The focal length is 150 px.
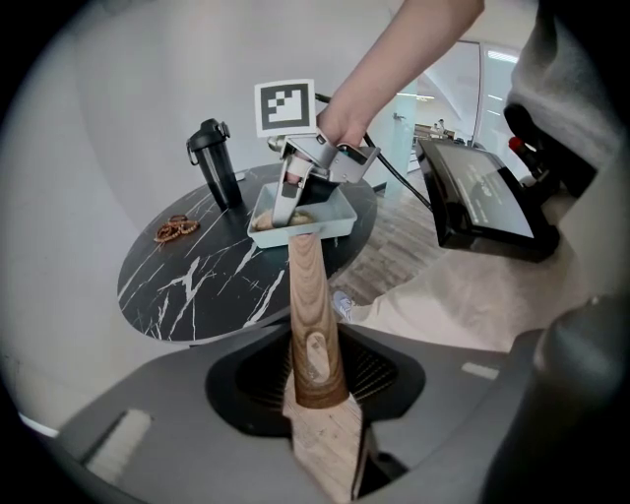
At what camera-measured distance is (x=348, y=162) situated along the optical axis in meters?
0.172

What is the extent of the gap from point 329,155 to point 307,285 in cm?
14.3

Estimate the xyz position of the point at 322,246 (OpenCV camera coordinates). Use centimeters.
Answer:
(1.2, -0.8, 22.4)

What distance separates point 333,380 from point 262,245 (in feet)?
0.653

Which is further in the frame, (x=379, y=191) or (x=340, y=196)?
(x=379, y=191)

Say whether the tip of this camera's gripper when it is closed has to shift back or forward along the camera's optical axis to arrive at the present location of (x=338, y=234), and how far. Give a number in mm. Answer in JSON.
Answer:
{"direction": "forward", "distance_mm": 115}

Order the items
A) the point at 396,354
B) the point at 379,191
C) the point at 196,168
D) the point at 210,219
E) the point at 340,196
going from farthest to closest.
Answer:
the point at 379,191 > the point at 196,168 > the point at 210,219 > the point at 340,196 > the point at 396,354

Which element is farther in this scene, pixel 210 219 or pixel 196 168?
pixel 196 168

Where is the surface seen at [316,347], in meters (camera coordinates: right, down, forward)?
(0.001, 0.060, 0.083)

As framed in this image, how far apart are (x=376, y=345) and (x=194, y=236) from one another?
0.382 metres

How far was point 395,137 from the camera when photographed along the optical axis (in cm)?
133.6

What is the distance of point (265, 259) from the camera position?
0.218 m

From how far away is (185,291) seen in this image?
0.595 feet

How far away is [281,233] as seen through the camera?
0.691 ft

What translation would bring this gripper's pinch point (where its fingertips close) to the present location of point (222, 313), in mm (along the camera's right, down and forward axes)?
(-120, 23, 49)

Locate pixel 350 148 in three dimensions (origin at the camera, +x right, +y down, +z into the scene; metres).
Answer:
(0.048, -0.135, 0.167)

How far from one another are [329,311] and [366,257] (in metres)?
1.069

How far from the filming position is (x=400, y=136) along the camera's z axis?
1.355m

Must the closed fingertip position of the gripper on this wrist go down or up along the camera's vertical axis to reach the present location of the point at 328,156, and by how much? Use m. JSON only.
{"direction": "up", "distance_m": 0.162}

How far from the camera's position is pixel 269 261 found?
21.4cm

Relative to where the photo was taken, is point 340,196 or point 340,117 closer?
point 340,117

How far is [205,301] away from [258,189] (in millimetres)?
372

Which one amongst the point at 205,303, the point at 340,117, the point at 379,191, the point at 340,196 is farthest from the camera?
the point at 379,191

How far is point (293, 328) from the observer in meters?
0.094

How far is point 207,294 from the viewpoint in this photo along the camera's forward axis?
17.8 cm

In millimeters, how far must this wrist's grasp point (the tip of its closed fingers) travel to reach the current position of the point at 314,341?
25
